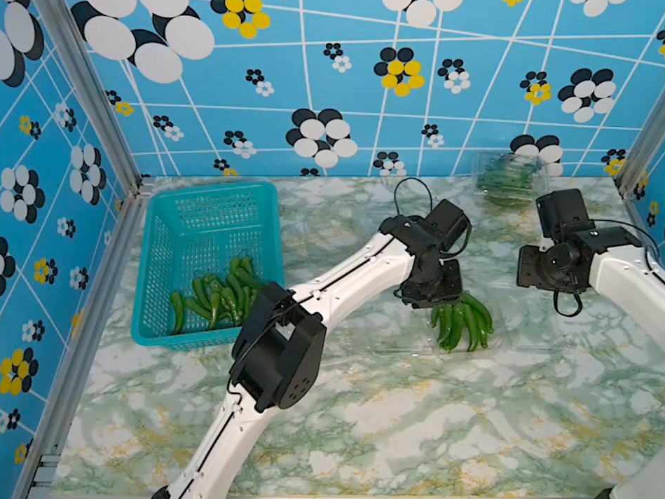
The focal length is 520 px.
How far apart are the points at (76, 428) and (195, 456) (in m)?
0.360
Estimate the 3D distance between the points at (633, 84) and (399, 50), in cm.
49.4
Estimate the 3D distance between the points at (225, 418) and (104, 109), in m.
0.758
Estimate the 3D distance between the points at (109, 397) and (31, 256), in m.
0.279
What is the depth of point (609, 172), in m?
1.249
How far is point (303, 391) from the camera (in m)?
0.616
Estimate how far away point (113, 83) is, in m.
1.063
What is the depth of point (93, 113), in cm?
107.3
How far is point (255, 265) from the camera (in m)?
1.074
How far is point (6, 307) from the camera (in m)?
0.824
